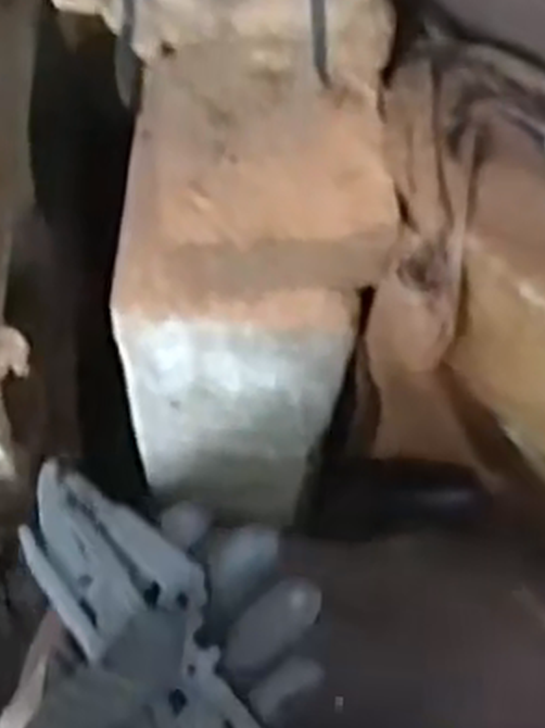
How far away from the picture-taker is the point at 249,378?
2.037 ft

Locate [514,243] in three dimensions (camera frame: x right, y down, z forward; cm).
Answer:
(11.1, -5.6, 52.5)

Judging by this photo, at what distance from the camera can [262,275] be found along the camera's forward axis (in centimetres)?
54.1

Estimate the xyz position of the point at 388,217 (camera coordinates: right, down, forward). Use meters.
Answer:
(0.053, -0.068, 0.523)

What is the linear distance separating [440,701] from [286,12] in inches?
12.64

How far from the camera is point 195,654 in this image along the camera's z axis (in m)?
0.443

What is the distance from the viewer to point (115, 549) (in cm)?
45.8

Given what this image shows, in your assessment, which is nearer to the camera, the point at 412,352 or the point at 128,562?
the point at 128,562

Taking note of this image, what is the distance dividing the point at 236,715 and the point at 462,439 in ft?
0.833

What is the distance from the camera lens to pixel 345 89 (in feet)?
1.814

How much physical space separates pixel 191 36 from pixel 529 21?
0.550ft

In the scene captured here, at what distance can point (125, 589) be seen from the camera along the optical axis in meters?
0.455

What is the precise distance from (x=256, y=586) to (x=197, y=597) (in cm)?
2.4

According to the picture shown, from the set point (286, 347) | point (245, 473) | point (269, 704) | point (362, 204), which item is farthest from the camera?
point (245, 473)

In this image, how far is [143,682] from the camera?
1.445 ft

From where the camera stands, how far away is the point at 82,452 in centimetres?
87.9

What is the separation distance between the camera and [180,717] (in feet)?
1.441

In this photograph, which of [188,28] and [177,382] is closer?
[188,28]

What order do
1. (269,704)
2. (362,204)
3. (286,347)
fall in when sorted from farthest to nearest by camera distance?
(286,347) > (362,204) > (269,704)

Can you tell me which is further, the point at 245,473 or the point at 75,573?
the point at 245,473

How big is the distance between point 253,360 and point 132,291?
7.5 cm

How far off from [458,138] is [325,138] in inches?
2.52

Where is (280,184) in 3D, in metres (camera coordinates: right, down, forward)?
(0.004, -0.085, 0.534)
